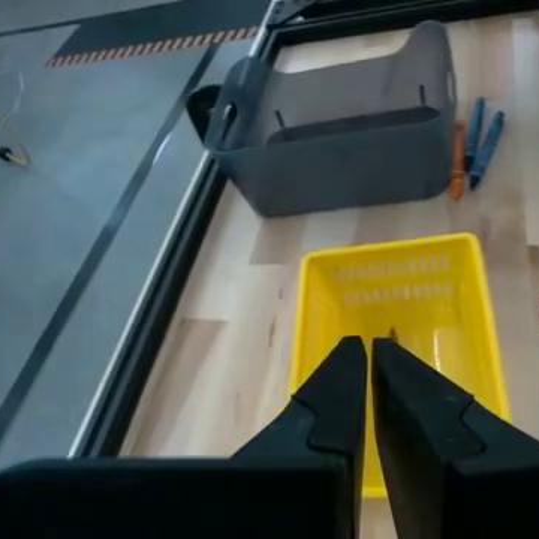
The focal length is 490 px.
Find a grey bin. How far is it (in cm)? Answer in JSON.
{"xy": [328, 139], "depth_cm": 35.3}
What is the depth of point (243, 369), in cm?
35.1
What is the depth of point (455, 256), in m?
0.309
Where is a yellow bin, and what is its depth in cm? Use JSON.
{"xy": [404, 286], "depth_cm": 33.3}
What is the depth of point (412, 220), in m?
0.392
